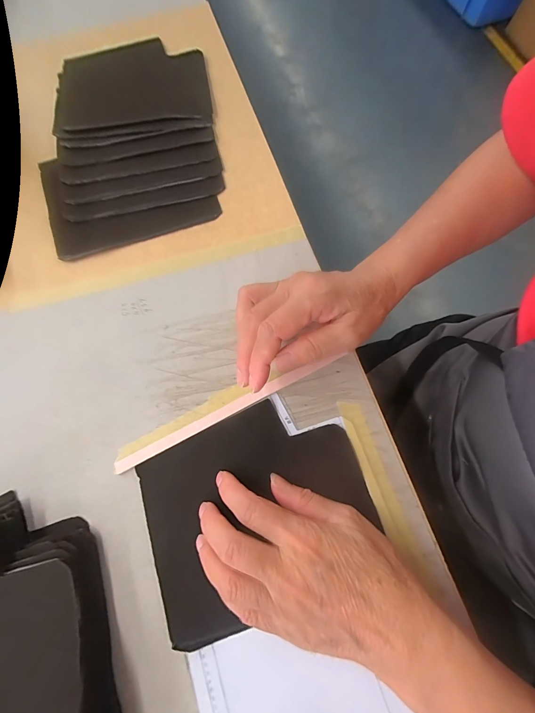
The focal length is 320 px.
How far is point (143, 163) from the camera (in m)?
0.341
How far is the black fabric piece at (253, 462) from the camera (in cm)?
25.5
